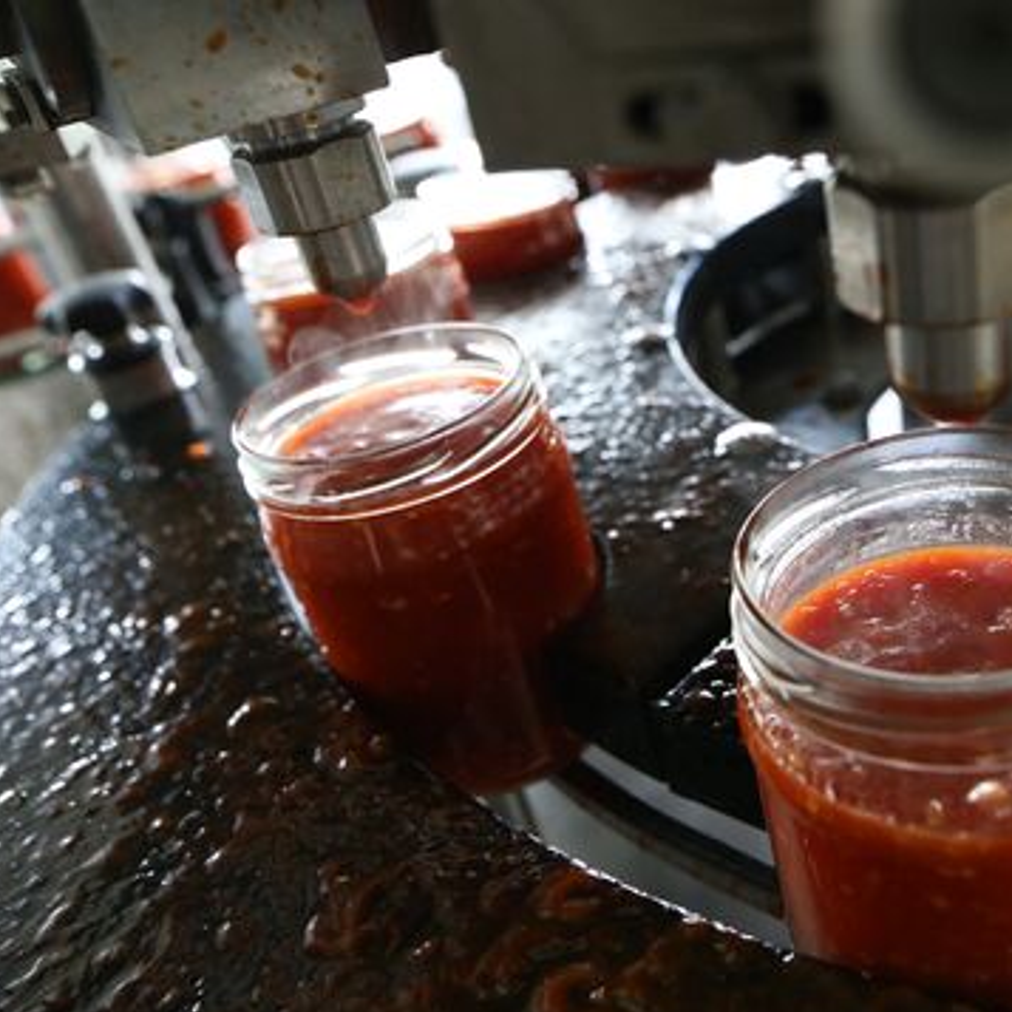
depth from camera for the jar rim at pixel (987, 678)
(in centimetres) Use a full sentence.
From where the picture was taken, the jar rim at pixel (987, 678) is about 29 cm away.
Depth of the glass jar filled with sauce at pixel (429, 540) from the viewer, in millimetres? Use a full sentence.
Along the camera's viewing axis, the glass jar filled with sauce at pixel (429, 540) is 388 mm out.
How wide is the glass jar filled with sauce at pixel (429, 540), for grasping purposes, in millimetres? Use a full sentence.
The glass jar filled with sauce at pixel (429, 540) is approximately 72 mm in width.
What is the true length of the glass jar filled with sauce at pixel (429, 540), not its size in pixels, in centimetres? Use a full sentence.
The estimate for the length of the glass jar filled with sauce at pixel (429, 540) is 11 cm.
